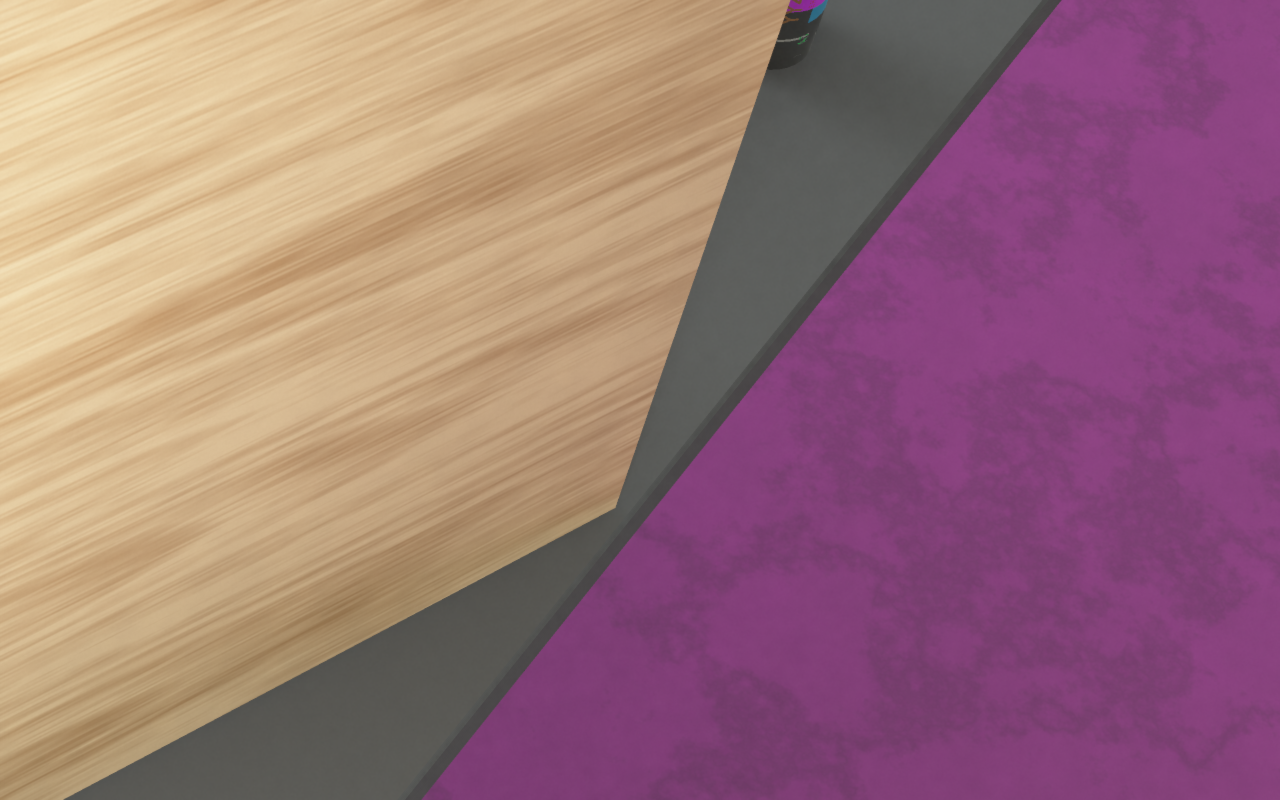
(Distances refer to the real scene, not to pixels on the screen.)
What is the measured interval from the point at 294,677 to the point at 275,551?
11.1cm

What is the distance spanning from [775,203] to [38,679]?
1.589 feet

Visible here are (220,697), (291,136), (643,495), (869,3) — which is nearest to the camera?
(291,136)

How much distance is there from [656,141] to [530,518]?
0.232 metres

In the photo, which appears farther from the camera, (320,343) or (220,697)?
(220,697)

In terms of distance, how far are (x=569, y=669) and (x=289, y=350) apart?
1017mm

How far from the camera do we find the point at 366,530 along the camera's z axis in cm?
141.3

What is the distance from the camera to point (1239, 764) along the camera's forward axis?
7.628ft

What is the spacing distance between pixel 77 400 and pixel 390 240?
12.5cm

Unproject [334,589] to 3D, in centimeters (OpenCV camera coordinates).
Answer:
(-11.8, 7.3, 143.4)

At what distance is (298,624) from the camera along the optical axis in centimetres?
143.7

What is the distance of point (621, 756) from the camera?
2234 mm

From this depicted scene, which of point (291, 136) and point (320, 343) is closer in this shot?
point (291, 136)

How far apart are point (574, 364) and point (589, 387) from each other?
0.027m

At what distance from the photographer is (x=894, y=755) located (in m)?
2.275

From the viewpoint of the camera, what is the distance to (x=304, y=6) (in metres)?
1.111

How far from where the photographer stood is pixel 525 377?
4.605 feet

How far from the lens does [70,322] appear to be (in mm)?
1159

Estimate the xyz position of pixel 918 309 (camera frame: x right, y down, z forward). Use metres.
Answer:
(0.188, -0.061, 2.499)

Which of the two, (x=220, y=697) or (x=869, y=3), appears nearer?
(x=220, y=697)

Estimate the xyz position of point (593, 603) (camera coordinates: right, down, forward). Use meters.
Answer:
(-0.029, 0.126, 2.298)

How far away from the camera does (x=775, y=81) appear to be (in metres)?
1.724

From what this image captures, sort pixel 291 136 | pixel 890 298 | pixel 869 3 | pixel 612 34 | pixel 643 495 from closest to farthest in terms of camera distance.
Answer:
pixel 291 136, pixel 612 34, pixel 643 495, pixel 869 3, pixel 890 298
